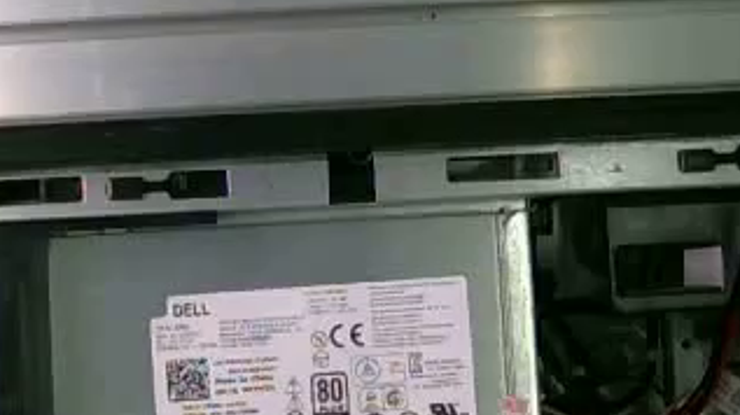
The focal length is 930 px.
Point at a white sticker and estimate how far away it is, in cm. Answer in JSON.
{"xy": [334, 371], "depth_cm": 22.3}
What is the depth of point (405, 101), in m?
0.383
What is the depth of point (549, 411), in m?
0.358
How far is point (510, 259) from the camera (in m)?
0.224
